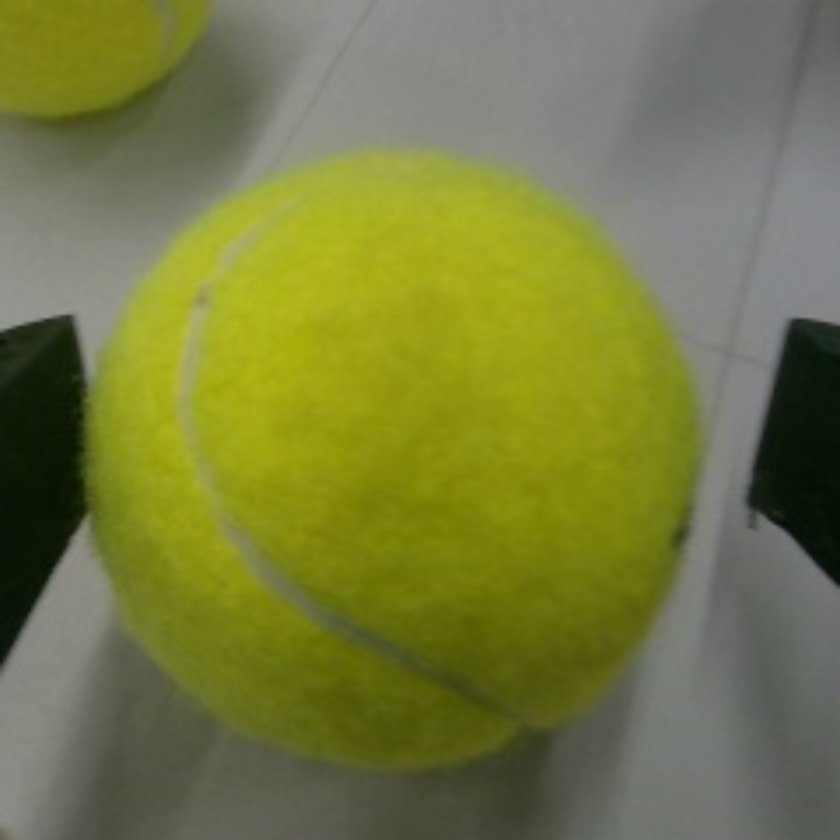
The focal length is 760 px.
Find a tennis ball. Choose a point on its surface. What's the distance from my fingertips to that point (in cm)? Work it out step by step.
Where the fingertips would meet: at (410, 387), depth ~ 10.8 cm
Tennis ball: at (390, 435), depth ~ 5.9 cm
Ahead = object depth - fingertip depth = 5.9 - 10.8 = -4.9 cm
Right of the fingertips ~ -0.4 cm
Down from the fingertips ~ 0.6 cm
Total distance = sqrt(ahead**2 + right**2 + down**2) = sqrt((-4.9)**2 + (-0.4)**2 + 0.6**2) = 5.0 cm
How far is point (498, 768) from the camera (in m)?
0.11
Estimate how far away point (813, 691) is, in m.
0.11
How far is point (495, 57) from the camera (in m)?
0.17
